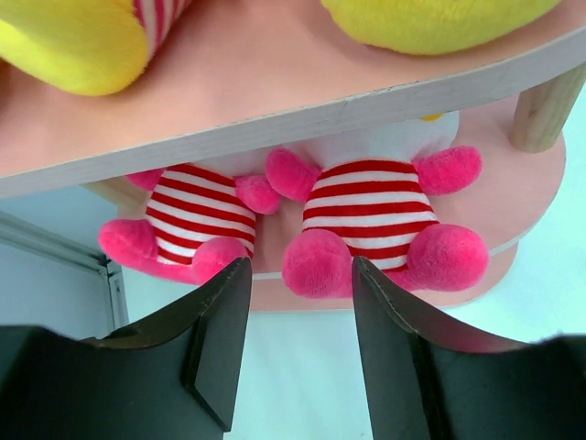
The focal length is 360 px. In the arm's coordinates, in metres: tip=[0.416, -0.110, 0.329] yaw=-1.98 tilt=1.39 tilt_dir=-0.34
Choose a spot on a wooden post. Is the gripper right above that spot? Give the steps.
Wooden post: pixel (544, 105)
Spot straight below the gripper: (326, 293)
Offset right in the image ~ 0.131 m
Offset up in the image ~ 0.107 m
Image right, in the arm's axes = (cos(yaw), sin(yaw)) = (cos(-1.98), sin(-1.98)) = (-0.398, -0.917)
Image up, in the arm's axes = (-sin(yaw), cos(yaw)) = (0.917, -0.398)
Move = offset right * image right + offset up * image up = 0.131 * (-0.398, -0.917) + 0.107 * (0.917, -0.398) = (0.046, -0.163) m
Target = tip + move = (0.416, -0.110) + (0.046, -0.163) = (0.462, -0.273) m
Length of the move = sqrt(0.046**2 + (-0.163)**2) = 0.169 m
Lined up (within 0.02 m)? 0.169 >= 0.02, so no
